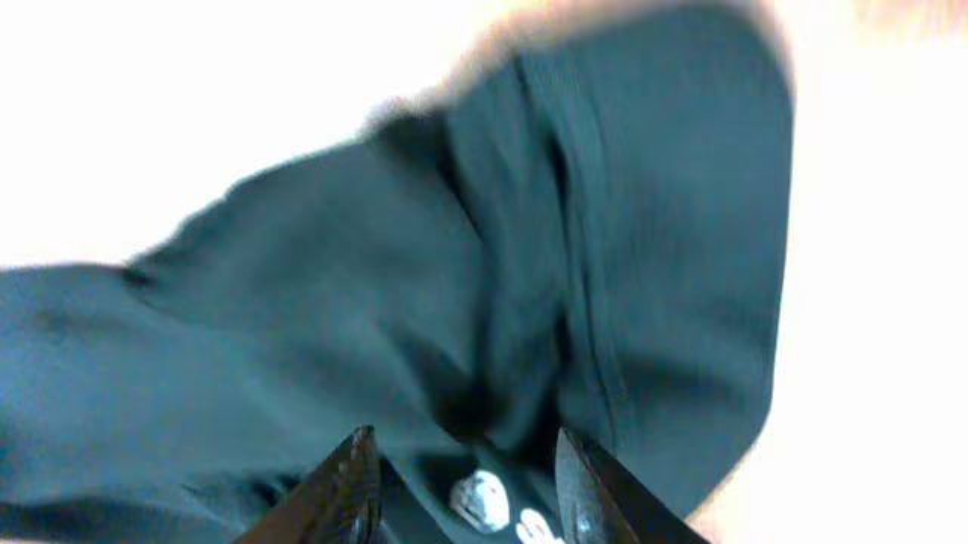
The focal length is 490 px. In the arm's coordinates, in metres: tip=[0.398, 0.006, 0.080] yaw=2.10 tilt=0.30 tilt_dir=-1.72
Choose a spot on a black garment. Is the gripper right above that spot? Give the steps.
Black garment: pixel (495, 274)
Spot straight below the gripper: (535, 313)
Gap right in the image ≈ -0.015 m
Gap up in the image ≈ 0.014 m
Image right, in the arm's axes = (cos(yaw), sin(yaw)) = (cos(2.10), sin(2.10)) = (-0.505, 0.863)
Image up, in the arm's axes = (-sin(yaw), cos(yaw)) = (-0.863, -0.505)
Move = gap right * image right + gap up * image up = -0.015 * (-0.505, 0.863) + 0.014 * (-0.863, -0.505) = (-0.005, -0.020) m
Target = tip + move = (0.398, 0.006) + (-0.005, -0.020) = (0.393, -0.014) m
Distance to move = sqrt((-0.005)^2 + (-0.020)^2) = 0.021 m
Lined up (within 0.02 m)? 0.021 >= 0.02, so no
